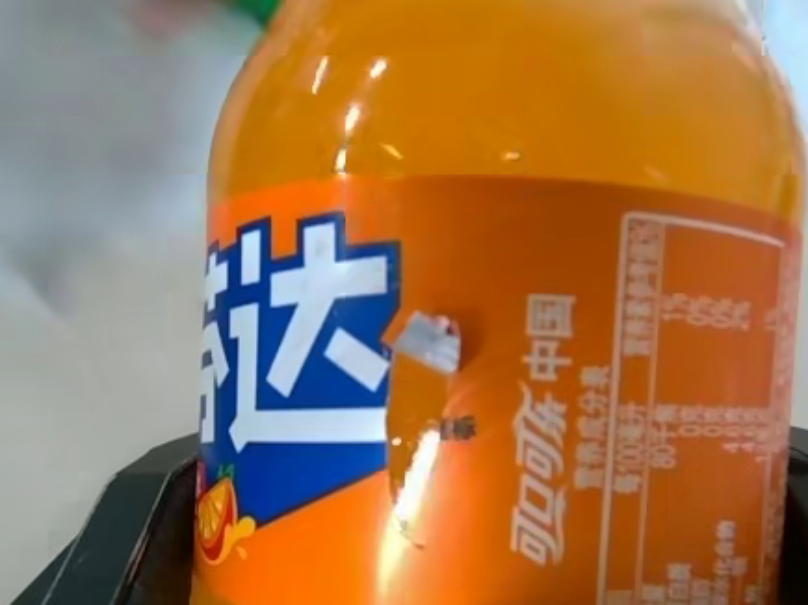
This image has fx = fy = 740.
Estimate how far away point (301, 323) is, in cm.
6.1
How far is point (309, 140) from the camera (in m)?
0.06
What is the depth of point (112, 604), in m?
0.06
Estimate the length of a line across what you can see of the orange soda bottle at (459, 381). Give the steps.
Actual span: about 5.4 cm
Edges: (203, 369), (791, 398)
Span in the image = sqrt((791 - 203)^2 + (398 - 369)^2) = 589 px
